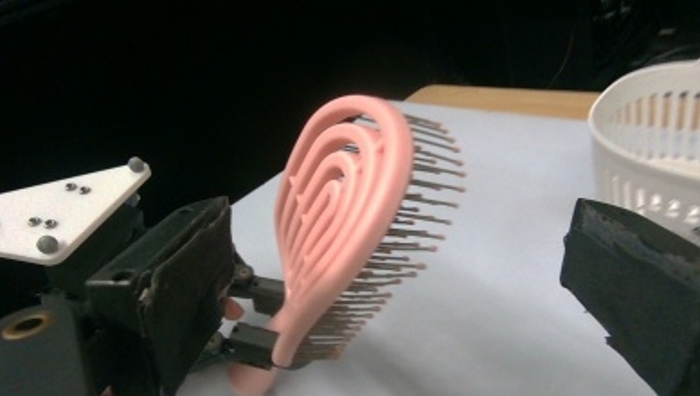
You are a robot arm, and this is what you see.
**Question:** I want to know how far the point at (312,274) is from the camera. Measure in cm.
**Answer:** I'd say 12.2 centimetres.

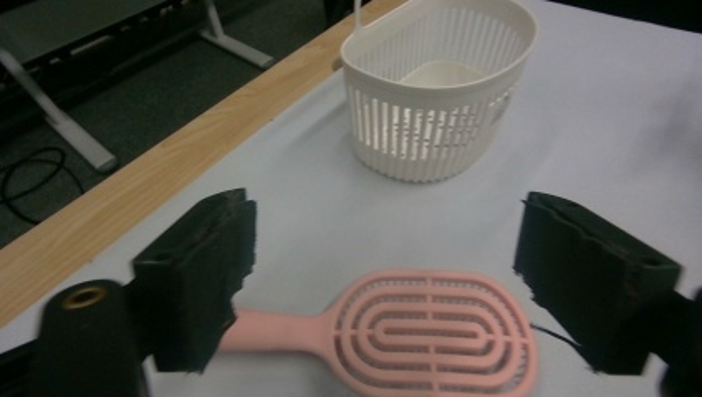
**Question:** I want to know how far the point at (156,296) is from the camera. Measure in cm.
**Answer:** I'd say 6.5 centimetres.

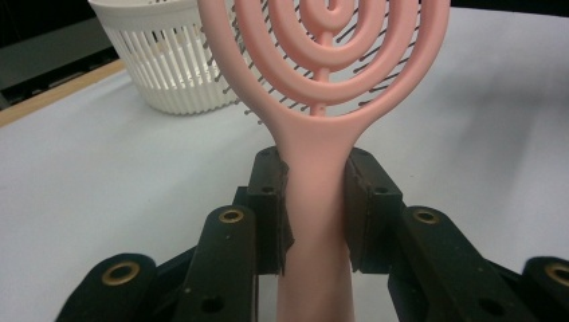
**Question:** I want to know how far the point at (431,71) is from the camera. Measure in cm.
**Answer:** I'd say 30.2 centimetres.

